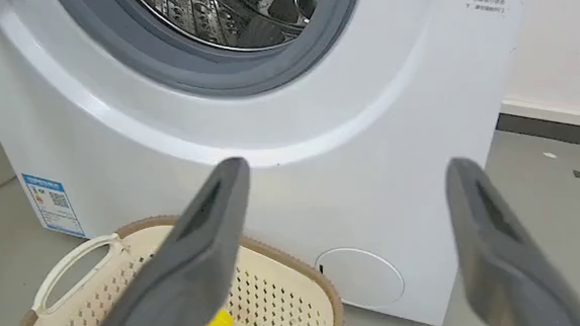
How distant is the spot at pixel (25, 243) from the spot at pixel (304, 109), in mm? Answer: About 570 mm
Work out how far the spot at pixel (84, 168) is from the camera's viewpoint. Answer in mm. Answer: About 662 mm
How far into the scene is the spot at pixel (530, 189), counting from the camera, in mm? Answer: About 856 mm
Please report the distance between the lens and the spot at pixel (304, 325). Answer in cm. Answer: About 59.1 cm
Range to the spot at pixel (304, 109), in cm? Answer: About 50.3 cm
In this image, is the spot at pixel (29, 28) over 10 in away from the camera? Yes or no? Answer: Yes
